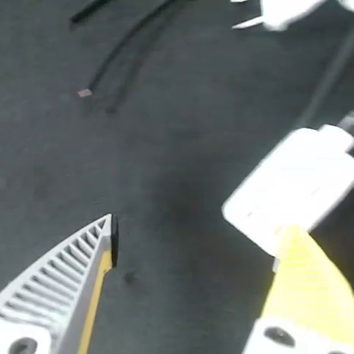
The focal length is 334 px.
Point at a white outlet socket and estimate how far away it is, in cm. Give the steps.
Position in the image: (295, 191)
Edge pixels: (248, 237), (345, 132)
Size in the image = √((345 - 248)² + (237 - 132)²) = 143 px
True size ≈ 5.7 cm
Distance = focal length · true size / size in the image = 334 · 5.7 / 143 = 13.3 cm
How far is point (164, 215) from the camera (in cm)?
16.2
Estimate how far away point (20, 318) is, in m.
0.08
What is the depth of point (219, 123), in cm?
16.3
